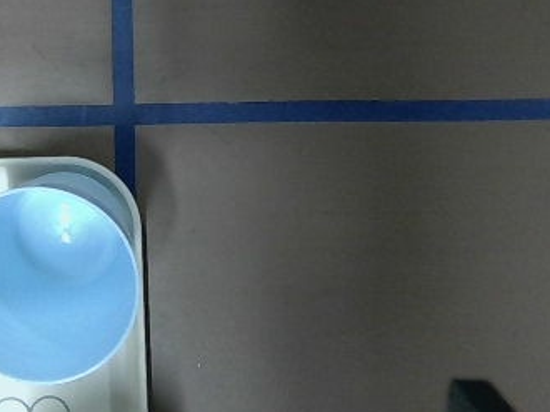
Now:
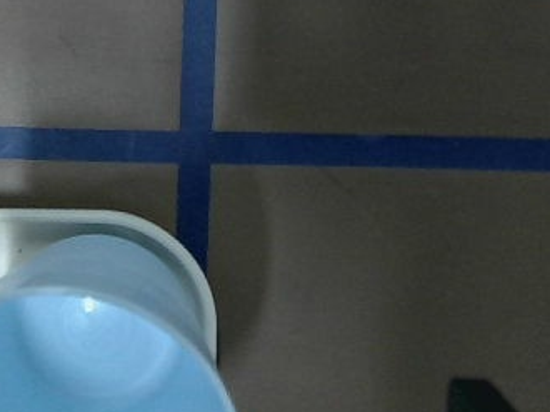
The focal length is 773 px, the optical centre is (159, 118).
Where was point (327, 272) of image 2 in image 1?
[212, 191]
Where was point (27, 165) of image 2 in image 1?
[17, 131]
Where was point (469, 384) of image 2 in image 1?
on the gripper
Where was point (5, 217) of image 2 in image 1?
[4, 163]
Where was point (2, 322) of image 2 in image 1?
[7, 229]
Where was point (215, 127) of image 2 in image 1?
[136, 101]
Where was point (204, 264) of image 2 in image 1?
[132, 188]
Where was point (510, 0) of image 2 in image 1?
[319, 12]
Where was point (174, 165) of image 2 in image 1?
[111, 127]
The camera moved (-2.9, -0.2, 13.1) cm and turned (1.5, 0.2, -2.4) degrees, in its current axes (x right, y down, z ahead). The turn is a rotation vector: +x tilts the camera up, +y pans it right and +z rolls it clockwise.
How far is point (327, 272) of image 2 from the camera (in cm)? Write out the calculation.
Same point in image 1: (212, 191)
Lens distortion: small
Corrected for the turn = (212, 191) rotated by (-1.5, -0.2, 2.4) degrees = (206, 214)
Parallax in x = 206 - 327 = -121 px
Pixels from centre = 206 - 159 = 47 px
Depth = (focal length · move right - pixels from centre · move ahead) / parallax = (773 · (-2.9) - 47 · 13.1) / (-121) = (-2241.7 - 615.7) / (-121) = -2857.4 / (-121) = 23.6 cm
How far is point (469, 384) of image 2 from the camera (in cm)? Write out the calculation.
Same point in image 1: it moves with the camera, so can't triangulate
Depth by eye ≈ 14.0 cm
